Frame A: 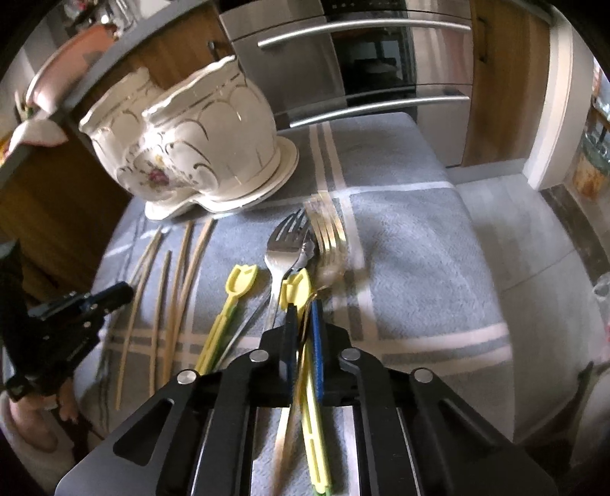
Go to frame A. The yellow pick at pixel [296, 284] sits 14.1 cm from the camera.
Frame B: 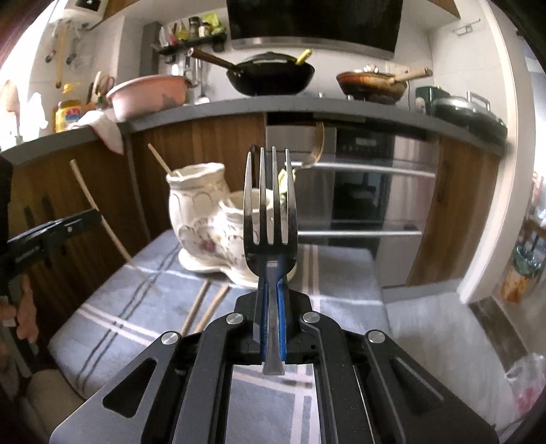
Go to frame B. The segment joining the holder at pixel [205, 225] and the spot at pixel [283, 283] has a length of 17.4 cm.
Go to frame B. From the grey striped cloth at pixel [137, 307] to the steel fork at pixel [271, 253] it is 24.8 cm.
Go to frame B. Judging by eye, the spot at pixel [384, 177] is 58.0 cm from the camera.
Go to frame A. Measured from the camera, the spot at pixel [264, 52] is 35.1 cm away.
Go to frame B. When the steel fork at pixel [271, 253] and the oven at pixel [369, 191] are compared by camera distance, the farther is the oven.
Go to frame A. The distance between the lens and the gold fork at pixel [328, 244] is 15.0 cm.
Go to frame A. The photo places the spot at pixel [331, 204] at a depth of 17.3 cm.
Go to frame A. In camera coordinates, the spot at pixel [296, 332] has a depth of 9.7 cm.
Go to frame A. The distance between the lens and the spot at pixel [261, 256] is 16.9 cm.
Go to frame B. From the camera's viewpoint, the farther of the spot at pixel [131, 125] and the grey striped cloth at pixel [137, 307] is the spot at pixel [131, 125].
